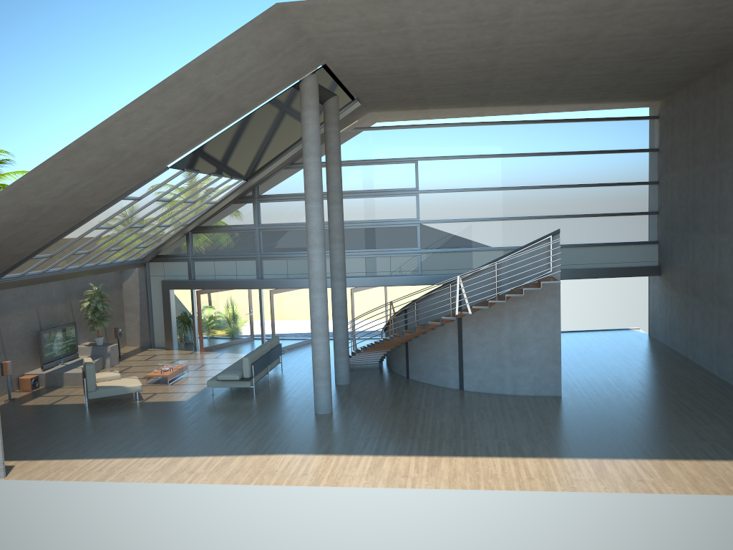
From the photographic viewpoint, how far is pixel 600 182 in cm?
1899

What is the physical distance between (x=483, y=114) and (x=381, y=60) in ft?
26.2

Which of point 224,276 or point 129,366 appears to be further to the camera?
point 224,276

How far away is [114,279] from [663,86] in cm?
1735

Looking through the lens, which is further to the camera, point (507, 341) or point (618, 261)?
point (618, 261)

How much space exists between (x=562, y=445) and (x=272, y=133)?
9353 mm

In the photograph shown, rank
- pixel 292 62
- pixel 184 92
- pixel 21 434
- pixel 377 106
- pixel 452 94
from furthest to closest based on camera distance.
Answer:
pixel 377 106 → pixel 452 94 → pixel 21 434 → pixel 292 62 → pixel 184 92

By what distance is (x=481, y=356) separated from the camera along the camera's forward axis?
14.3 meters

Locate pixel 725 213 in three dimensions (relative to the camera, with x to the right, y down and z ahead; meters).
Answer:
(8.11, -1.38, 14.34)

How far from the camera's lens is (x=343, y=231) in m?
15.3

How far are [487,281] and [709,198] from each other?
599 cm

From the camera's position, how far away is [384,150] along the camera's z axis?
18884mm

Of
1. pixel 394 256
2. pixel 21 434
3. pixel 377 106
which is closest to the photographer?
pixel 21 434

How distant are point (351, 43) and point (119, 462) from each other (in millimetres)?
8358

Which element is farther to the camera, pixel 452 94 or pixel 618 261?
pixel 618 261

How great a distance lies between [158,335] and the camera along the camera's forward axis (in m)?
21.2

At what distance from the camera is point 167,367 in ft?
55.8

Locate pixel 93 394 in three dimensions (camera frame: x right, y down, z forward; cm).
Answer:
(-613, 269, 1424)

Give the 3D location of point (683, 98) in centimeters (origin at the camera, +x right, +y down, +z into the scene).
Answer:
(836, -465, 1672)

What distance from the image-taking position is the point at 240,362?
55.0ft

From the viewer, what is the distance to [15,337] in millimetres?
16183

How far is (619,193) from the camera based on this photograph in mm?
19008

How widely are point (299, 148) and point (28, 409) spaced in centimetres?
935
